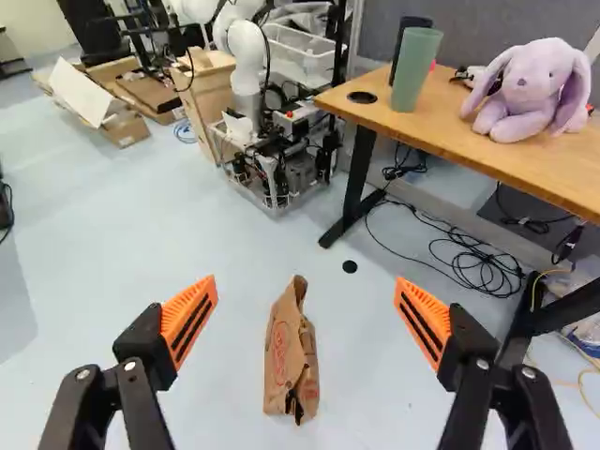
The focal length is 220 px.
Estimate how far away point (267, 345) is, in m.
0.812
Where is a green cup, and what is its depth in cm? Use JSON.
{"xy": [419, 47], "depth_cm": 50.7}
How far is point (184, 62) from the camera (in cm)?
117.6
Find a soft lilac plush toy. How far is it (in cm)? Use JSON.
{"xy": [530, 102], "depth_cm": 45.3}
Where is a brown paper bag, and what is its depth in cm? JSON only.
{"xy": [292, 393], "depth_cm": 54.9}
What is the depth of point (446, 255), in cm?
114.3
